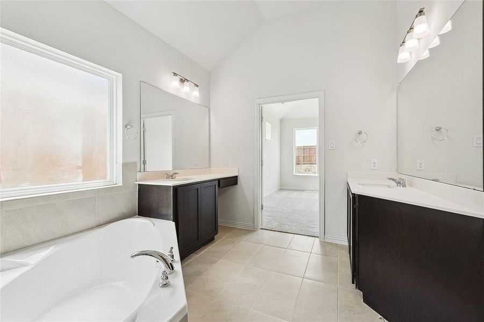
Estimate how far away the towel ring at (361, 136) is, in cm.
258.4
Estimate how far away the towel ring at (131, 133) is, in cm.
220.6
